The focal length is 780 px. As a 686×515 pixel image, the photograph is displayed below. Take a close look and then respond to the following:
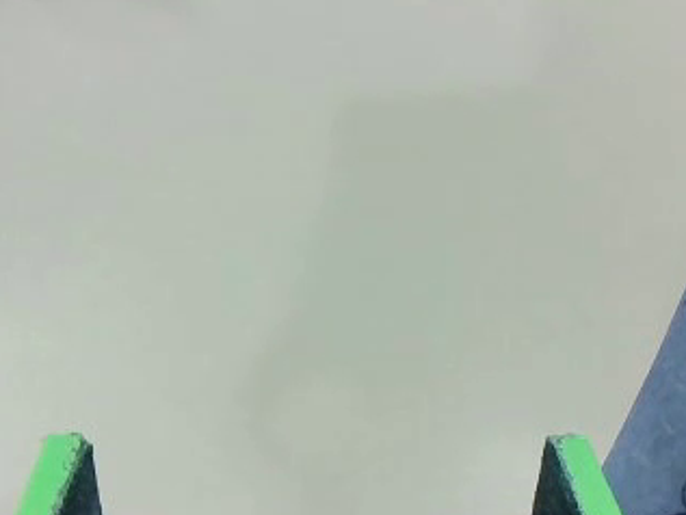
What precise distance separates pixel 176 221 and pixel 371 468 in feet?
0.463

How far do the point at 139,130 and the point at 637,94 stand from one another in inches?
8.53

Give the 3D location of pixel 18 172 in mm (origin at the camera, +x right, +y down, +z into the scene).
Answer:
(-134, -36, 306)

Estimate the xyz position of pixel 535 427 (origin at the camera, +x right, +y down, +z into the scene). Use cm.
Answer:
(9.1, 7.9, 35.7)

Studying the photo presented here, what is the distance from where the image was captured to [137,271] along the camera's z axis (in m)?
0.321

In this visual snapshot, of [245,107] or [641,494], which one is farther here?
[641,494]

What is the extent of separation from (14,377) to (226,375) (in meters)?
0.095

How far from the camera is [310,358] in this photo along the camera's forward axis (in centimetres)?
33.7

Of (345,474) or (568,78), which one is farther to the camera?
(345,474)

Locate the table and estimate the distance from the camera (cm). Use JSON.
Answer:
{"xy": [284, 55], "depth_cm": 31.1}

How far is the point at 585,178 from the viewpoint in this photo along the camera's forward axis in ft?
1.104

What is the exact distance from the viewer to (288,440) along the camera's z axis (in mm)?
343

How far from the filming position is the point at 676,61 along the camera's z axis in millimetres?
331

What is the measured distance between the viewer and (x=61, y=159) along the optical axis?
1.009 ft

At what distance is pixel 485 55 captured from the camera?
0.321 metres

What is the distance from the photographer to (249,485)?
345mm

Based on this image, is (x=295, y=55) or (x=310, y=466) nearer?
(x=295, y=55)

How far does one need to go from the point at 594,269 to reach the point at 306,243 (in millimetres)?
131
